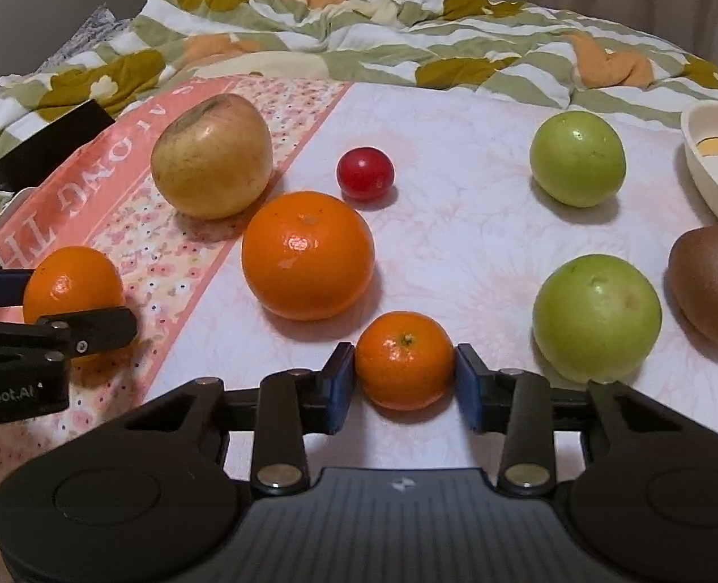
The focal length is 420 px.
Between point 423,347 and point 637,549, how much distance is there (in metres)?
0.096

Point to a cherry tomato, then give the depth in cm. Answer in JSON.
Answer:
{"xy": [366, 174], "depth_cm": 21.9}

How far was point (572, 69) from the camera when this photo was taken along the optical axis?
0.634 metres

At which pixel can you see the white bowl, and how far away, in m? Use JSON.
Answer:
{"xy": [704, 175], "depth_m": 0.184}

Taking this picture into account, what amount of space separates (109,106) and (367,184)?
0.889m

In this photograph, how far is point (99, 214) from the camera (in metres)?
0.257

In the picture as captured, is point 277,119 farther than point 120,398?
Yes

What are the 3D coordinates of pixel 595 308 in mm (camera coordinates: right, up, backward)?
(82, -7, -132)

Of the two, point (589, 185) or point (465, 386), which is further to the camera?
point (589, 185)

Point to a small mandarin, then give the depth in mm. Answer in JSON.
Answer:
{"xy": [405, 359], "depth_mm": 129}

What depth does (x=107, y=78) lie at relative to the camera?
30.50 inches

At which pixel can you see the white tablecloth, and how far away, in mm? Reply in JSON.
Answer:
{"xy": [464, 211], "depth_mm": 224}

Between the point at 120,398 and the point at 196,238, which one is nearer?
the point at 120,398

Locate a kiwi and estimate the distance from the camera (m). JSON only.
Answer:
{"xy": [717, 292], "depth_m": 0.138}

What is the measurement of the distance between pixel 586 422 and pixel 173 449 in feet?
0.281

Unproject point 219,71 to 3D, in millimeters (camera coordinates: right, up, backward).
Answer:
(-280, 417, -709)

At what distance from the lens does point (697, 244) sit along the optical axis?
0.497 feet

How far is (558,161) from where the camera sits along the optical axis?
0.637ft

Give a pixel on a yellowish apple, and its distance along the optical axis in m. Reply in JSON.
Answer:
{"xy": [212, 163], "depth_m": 0.196}

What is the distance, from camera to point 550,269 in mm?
194

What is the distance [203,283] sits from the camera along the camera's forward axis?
8.31 inches

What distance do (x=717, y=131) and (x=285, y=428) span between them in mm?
380

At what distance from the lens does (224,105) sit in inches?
7.97
